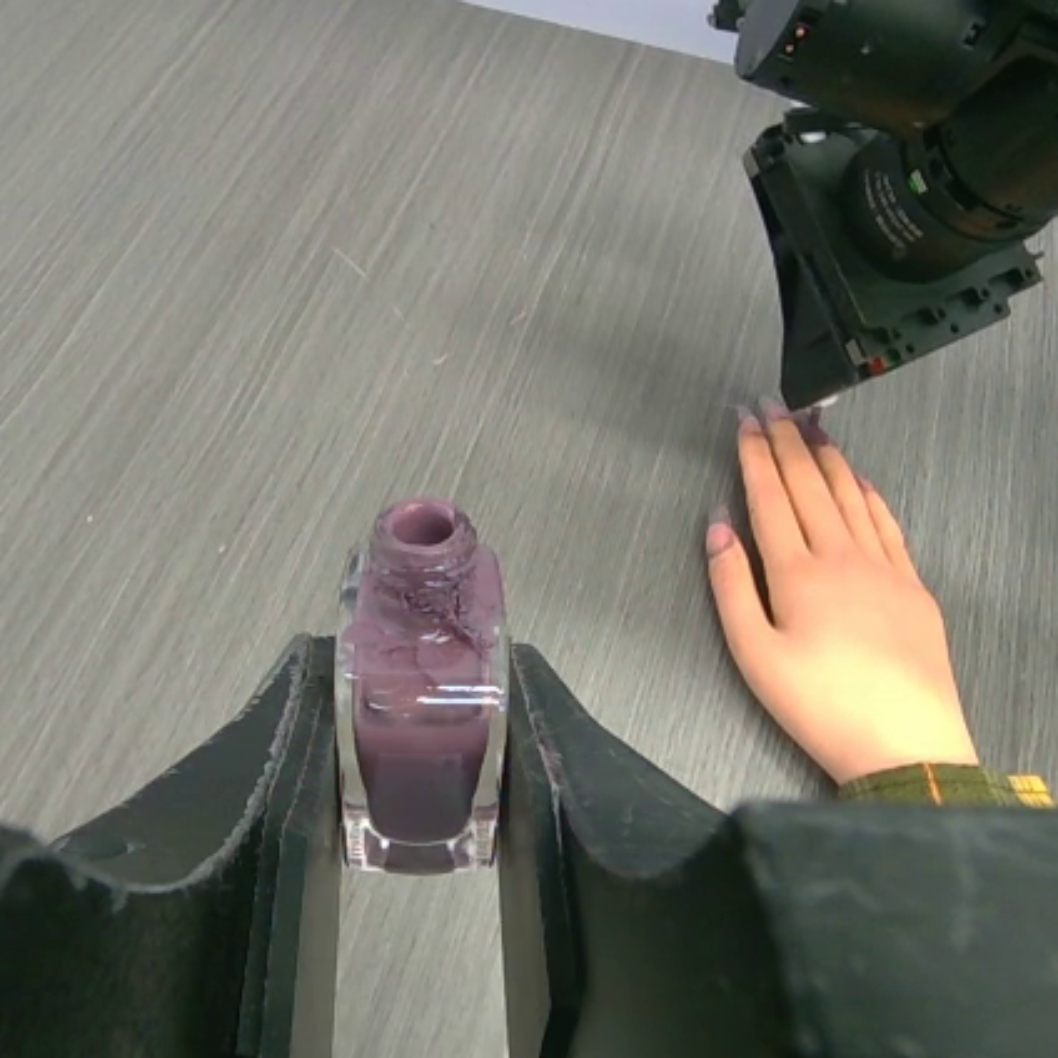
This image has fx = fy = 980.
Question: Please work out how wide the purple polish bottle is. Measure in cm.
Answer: 1.9 centimeters

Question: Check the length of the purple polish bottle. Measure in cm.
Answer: 4.6 centimeters

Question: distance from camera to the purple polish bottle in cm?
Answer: 11.0 centimeters

